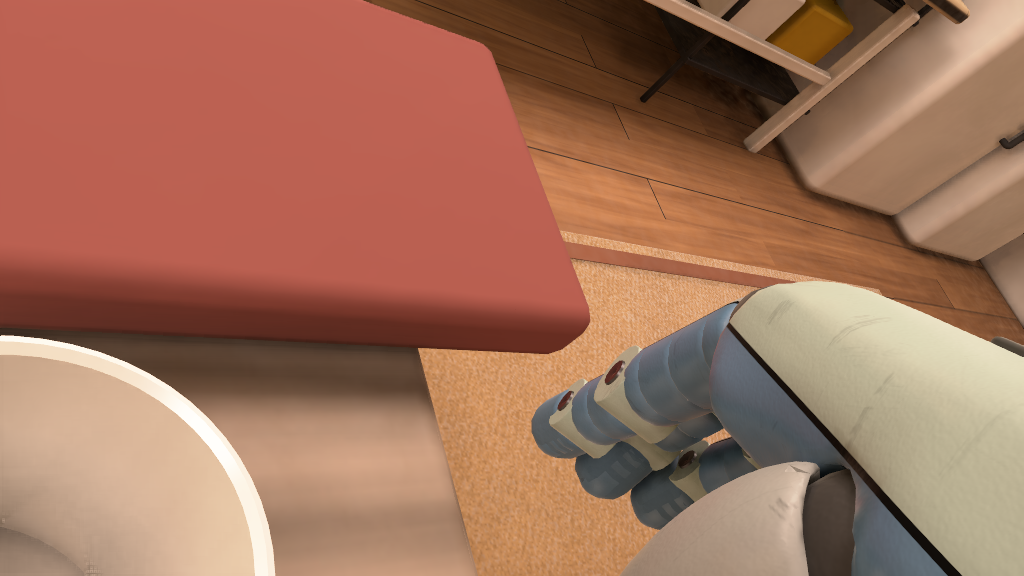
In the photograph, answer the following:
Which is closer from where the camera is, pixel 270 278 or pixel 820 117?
pixel 270 278

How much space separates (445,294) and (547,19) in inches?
88.94

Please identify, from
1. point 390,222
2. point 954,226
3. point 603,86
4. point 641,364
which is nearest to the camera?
point 641,364

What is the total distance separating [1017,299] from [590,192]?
2657 millimetres

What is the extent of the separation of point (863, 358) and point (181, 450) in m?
0.138

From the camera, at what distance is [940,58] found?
257.0 cm

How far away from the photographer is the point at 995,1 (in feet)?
8.073

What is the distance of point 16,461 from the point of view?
0.604ft

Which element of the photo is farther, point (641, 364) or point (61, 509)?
point (61, 509)

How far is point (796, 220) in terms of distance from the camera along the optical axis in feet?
8.978

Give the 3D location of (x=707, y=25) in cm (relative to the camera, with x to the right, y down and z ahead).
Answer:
(52.8, -70.8, 219.9)

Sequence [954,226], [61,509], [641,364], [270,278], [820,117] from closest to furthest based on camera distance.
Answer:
1. [641,364]
2. [61,509]
3. [270,278]
4. [820,117]
5. [954,226]

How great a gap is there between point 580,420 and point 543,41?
228.6 centimetres

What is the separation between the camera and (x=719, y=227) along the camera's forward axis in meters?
2.357

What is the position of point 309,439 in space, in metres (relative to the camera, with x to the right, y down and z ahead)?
(-0.070, 0.053, 0.283)

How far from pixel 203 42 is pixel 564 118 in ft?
6.228

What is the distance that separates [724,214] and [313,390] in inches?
88.88

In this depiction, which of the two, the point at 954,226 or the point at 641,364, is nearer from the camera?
the point at 641,364

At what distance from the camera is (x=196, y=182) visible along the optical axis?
0.883 feet

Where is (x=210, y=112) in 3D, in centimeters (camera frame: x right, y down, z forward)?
(-10.7, -6.2, 29.0)

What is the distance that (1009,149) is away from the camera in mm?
2999

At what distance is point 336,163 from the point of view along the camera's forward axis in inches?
12.40

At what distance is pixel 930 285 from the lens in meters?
3.203
